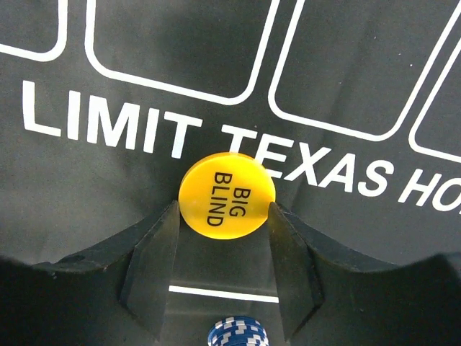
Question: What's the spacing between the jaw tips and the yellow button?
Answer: 1.1 cm

